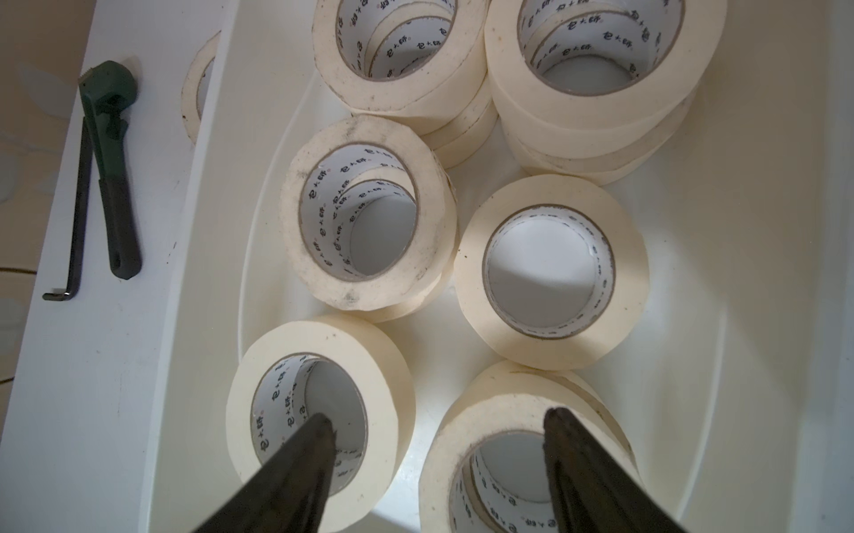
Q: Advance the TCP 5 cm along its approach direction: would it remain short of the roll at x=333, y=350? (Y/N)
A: Y
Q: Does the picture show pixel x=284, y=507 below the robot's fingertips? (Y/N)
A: Y
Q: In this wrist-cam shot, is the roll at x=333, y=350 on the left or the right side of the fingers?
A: left
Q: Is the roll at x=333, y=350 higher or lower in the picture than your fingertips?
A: higher
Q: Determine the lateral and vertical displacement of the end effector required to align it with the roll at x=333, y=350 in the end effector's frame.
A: left 6.4 cm / down 3.7 cm
